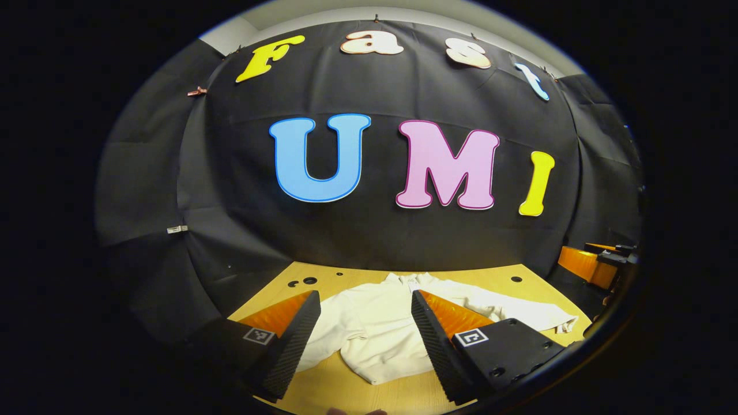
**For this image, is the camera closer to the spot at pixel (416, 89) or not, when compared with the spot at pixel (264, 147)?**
yes

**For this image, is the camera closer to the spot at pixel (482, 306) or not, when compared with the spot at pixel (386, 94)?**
yes

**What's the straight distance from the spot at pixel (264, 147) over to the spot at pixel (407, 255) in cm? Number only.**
69

